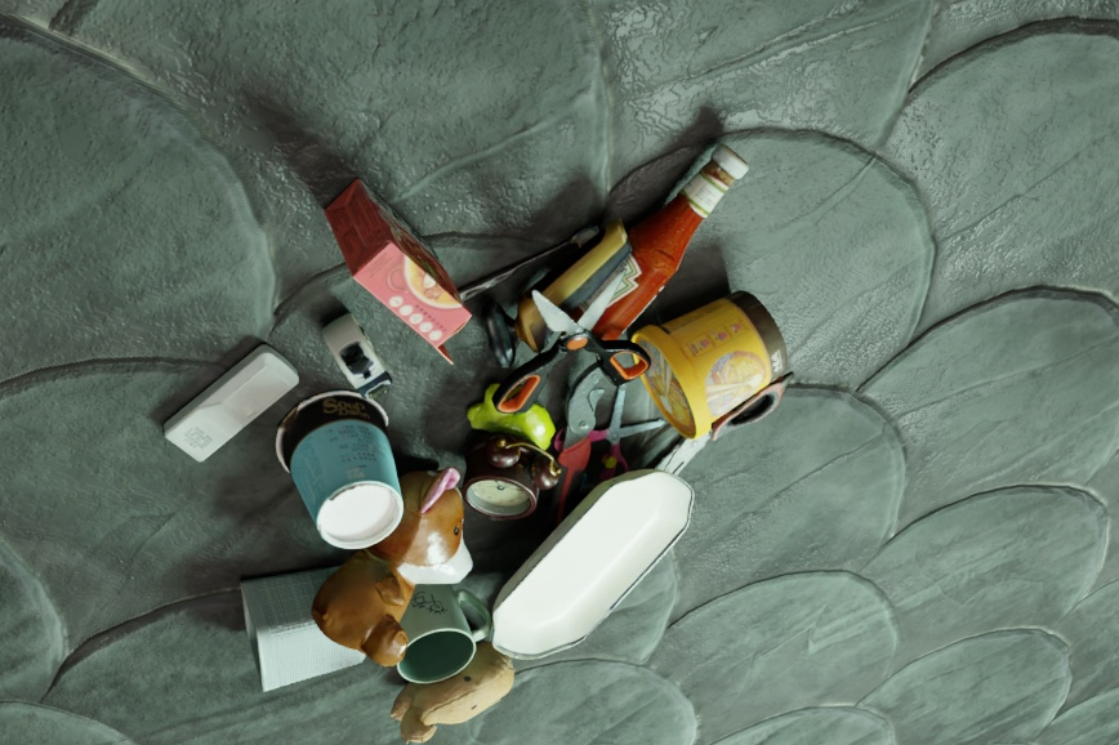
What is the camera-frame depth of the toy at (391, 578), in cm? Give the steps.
Edges: (458, 470), (332, 640)
Physical size parallel to the image plane ≈ 20.4 cm
Apparent size = √((458 - 332)² + (640 - 470)²) = 212 px
Focal length ≈ 1180 px
Distance = focal length × physical size / apparent size = 1180 × 20.4 / 212 = 113.5 cm
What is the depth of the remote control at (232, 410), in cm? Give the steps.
Edges: (176, 446), (285, 358)
Physical size parallel to the image plane ≈ 12.5 cm
Apparent size = √((285 - 176)² + (446 - 358)²) = 140 px
Distance = focal length × physical size / apparent size = 1180 × 12.5 / 140 = 105.4 cm
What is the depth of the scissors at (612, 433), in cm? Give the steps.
Edges: (566, 485), (662, 420)
Physical size parallel to the image plane ≈ 12.0 cm
Apparent size = √((662 - 566)² + (485 - 420)²) = 116 px
Distance = focal length × physical size / apparent size = 1180 × 12.0 / 116 = 122.1 cm
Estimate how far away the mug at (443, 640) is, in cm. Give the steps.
Edges: (440, 584), (440, 681)
Physical size parallel to the image plane ≈ 10.3 cm
Apparent size = 681 - 584 = 97 px
Distance = focal length × physical size / apparent size = 1180 × 10.3 / 97 = 125.3 cm
